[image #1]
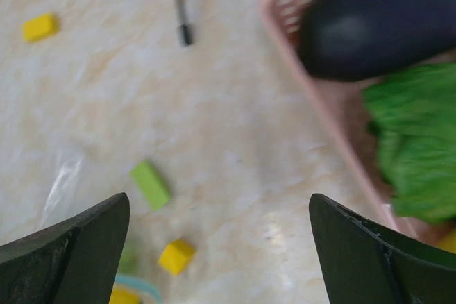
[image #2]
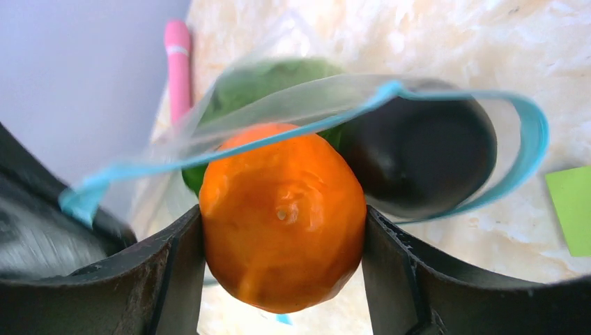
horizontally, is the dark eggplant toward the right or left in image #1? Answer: right
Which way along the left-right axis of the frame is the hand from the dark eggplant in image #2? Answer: left
